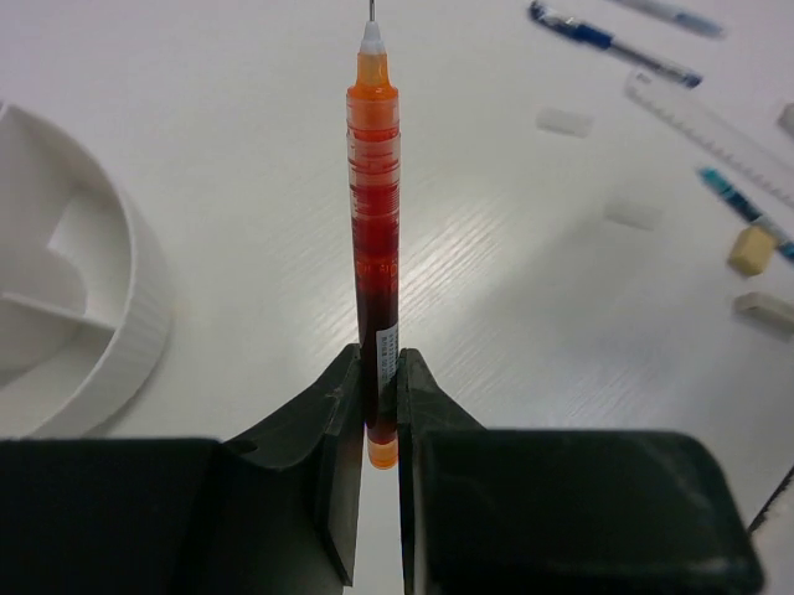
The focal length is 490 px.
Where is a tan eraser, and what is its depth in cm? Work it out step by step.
Pixel: (753, 247)
Edges: (741, 273), (762, 231)
Apparent span = sqrt((762 - 741)^2 + (273 - 231)^2) = 47 px
Real span: about 3.6 cm
Depth = focal length * real span / apparent span = 490 * 3.6 / 47 = 37.5 cm
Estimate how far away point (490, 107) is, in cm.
35.0
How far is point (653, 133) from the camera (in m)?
0.376
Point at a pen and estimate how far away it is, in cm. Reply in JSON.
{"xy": [561, 24], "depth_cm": 37.8}
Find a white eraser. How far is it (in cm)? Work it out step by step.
Pixel: (555, 120)
Edges: (536, 116), (591, 128)
Apparent span = sqrt((591 - 536)^2 + (128 - 116)^2) = 56 px
Real span: about 4.4 cm
Depth = focal length * real span / apparent span = 490 * 4.4 / 56 = 38.5 cm
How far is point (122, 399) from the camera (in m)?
0.231
